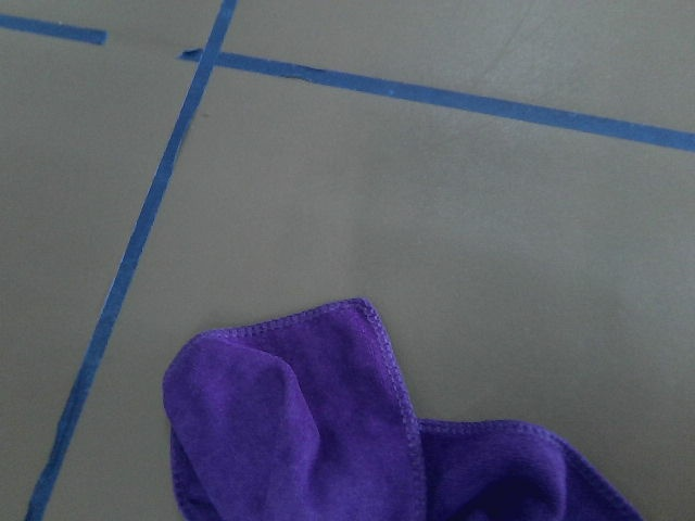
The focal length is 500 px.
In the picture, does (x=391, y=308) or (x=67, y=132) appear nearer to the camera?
(x=391, y=308)

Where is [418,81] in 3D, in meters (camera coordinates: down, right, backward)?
(-0.100, 0.039, -0.283)

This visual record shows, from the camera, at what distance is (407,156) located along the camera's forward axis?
27.2cm

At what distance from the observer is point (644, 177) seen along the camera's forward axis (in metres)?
0.254

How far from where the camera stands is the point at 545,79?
274 millimetres

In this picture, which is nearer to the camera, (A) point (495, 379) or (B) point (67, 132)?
(A) point (495, 379)

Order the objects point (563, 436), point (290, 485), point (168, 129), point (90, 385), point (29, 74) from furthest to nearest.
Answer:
1. point (29, 74)
2. point (168, 129)
3. point (90, 385)
4. point (563, 436)
5. point (290, 485)

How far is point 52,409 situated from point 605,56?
1.144 ft

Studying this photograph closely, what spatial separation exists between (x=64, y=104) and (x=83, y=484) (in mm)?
219

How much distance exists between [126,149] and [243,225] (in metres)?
0.089

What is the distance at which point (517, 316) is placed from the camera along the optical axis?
24.4cm

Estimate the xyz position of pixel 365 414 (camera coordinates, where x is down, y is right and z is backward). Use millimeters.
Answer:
(72, 8, -232)

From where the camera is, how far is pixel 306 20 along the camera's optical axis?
30.2cm

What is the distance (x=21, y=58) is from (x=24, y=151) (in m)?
0.068

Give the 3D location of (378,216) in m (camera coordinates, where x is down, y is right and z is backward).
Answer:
(-0.022, 0.016, -0.266)

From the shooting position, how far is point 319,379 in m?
0.243

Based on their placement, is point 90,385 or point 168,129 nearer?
point 90,385

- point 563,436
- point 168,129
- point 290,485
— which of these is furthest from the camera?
point 168,129

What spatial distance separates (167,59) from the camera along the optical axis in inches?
12.09

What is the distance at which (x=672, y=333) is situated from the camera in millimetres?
234

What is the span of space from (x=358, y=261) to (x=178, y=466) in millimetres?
131

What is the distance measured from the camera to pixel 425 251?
25.8 centimetres

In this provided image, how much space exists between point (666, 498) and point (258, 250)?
0.728 feet
